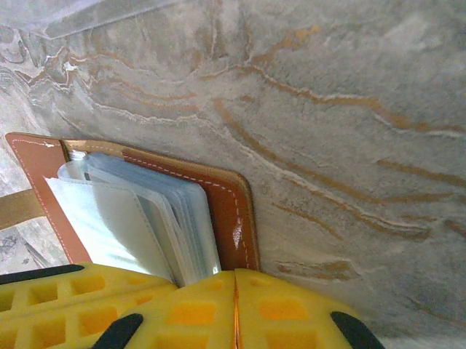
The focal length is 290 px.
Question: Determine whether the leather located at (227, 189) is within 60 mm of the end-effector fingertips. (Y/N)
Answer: Y.

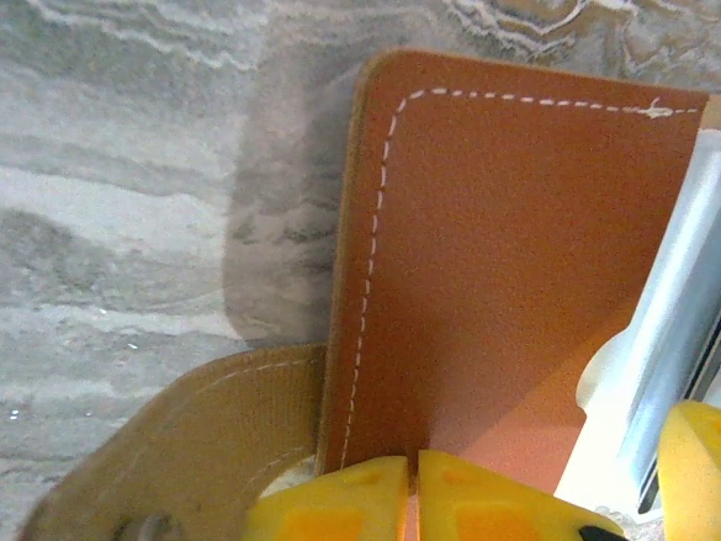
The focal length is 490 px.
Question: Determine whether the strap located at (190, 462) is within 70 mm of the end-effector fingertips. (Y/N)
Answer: Y.

